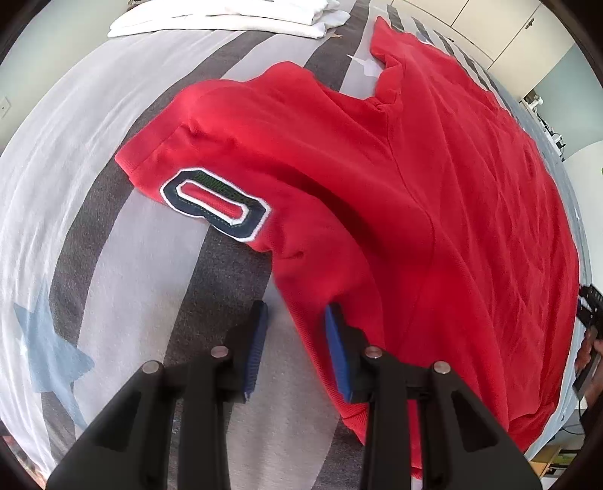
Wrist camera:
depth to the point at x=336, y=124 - 15.6 cm
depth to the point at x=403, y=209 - 13.2 cm
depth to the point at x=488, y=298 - 15.2 cm
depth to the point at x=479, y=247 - 16.4 cm
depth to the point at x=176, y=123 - 13.1 cm
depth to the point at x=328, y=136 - 15.1 cm
